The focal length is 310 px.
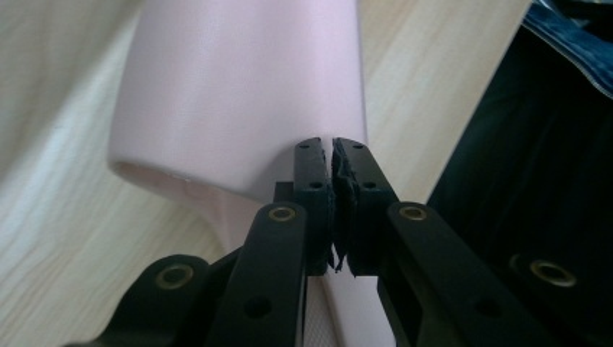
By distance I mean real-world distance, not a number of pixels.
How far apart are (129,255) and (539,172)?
1.025 feet

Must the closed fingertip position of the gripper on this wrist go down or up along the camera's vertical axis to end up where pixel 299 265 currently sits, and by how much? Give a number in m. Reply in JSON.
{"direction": "down", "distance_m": 0.023}

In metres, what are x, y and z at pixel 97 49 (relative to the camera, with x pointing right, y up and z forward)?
(-0.116, 0.069, 0.172)

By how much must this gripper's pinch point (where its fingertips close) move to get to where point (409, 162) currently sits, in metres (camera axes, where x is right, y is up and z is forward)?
(0.069, 0.003, 0.116)

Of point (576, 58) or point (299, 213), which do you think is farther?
point (576, 58)

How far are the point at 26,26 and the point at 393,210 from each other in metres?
0.21

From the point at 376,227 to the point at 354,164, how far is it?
0.02m

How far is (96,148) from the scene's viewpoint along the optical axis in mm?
172

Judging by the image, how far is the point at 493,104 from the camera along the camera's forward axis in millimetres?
316

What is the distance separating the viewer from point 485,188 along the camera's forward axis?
28.1 cm

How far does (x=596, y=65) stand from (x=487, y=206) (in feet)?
0.58

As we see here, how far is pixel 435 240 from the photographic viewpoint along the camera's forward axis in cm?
6.8

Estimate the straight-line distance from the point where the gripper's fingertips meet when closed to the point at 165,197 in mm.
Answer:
108

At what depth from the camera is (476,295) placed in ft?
0.17

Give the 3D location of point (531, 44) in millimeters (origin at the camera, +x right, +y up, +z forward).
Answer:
(247, 142, 342)

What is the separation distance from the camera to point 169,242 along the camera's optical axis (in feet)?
0.60

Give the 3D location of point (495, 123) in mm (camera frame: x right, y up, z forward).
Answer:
(183, 49, 303)

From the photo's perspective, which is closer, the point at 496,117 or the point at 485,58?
the point at 485,58

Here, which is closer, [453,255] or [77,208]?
[453,255]

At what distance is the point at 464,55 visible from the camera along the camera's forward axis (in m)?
0.24

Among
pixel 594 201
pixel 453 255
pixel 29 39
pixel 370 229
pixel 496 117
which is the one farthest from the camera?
pixel 496 117

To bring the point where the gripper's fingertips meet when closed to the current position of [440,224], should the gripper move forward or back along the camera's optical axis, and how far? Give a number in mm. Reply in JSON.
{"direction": "back", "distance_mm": 34}

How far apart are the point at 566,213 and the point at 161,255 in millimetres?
295

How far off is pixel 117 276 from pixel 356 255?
0.15 m

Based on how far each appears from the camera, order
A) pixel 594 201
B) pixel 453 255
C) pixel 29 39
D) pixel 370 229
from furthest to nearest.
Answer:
pixel 594 201 > pixel 29 39 > pixel 370 229 > pixel 453 255

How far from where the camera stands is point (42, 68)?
16.5 centimetres

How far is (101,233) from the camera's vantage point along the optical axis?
173 millimetres
